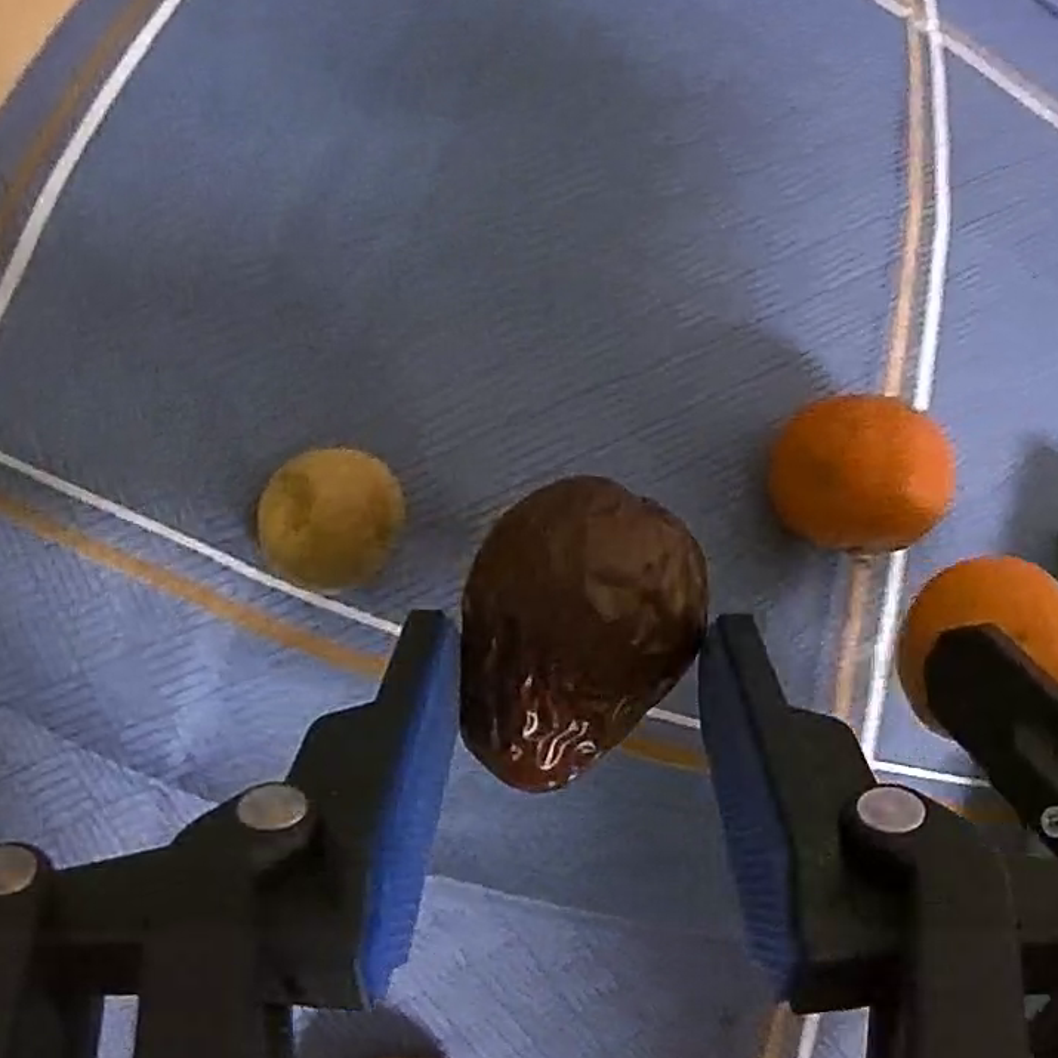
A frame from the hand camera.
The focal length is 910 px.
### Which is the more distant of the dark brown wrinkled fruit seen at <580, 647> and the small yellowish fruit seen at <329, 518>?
The small yellowish fruit

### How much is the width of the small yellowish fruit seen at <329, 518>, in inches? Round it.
1 inch

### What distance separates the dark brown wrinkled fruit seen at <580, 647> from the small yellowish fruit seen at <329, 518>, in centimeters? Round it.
5 centimeters

